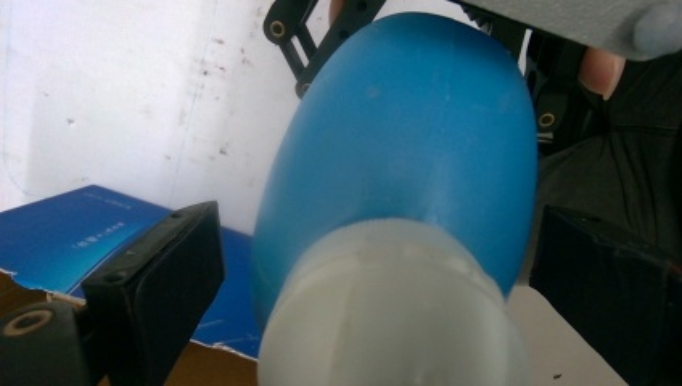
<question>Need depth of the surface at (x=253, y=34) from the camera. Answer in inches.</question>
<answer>12.7 in</answer>
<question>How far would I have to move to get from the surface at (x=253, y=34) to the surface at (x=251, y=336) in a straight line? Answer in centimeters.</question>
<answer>26.0 cm</answer>
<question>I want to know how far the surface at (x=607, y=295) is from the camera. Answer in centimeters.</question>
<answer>7.3 cm</answer>
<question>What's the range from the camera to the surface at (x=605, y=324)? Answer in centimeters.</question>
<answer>7.4 cm</answer>
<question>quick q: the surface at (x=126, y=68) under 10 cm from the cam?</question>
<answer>no</answer>
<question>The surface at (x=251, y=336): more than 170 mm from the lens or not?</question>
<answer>yes</answer>
